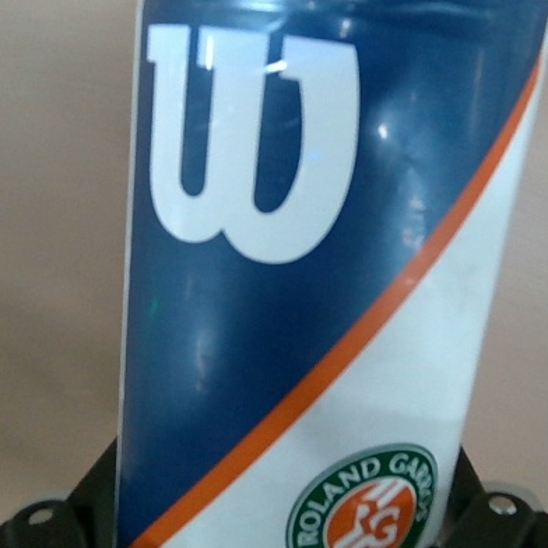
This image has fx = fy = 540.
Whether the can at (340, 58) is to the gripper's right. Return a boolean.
True

